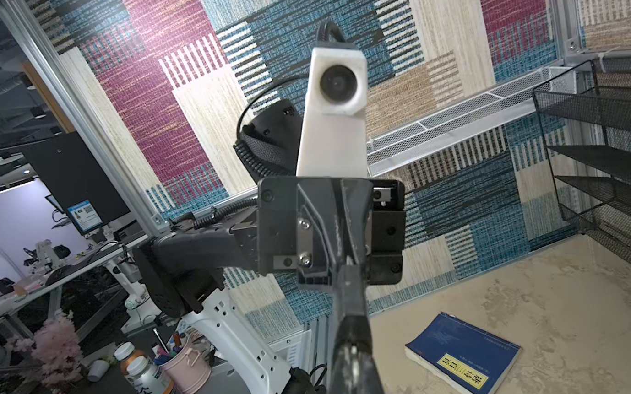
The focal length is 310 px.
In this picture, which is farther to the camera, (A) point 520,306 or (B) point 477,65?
(B) point 477,65

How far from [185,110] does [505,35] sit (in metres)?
0.716

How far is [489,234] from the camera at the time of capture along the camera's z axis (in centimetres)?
77.0

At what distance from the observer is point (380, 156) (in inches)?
27.03

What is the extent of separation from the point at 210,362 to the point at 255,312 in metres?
0.184

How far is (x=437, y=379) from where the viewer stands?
0.561 metres

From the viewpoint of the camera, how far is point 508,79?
652mm

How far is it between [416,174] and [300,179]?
0.600 meters

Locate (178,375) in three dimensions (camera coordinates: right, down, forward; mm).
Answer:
(-340, 425, 831)

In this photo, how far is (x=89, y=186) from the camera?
86.9 cm

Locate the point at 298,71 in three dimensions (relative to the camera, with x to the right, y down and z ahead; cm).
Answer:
(-3.2, -25.3, 68.2)

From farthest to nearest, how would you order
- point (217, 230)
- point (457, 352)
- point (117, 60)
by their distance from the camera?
point (117, 60) → point (457, 352) → point (217, 230)

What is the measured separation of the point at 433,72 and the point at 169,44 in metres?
0.560

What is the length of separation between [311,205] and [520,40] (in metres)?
0.715

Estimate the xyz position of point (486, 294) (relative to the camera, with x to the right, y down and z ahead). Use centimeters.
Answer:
(40.1, 21.3, 67.4)

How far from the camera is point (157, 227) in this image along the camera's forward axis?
0.794m

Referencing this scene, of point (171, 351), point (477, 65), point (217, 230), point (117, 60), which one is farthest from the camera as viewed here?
point (171, 351)

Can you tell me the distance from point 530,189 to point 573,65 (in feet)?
0.920

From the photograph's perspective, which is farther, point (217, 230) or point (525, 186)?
point (525, 186)

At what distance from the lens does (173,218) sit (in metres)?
0.807

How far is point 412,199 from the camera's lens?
759mm

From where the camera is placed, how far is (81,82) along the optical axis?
2.354 ft

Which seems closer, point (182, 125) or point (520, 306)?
point (520, 306)
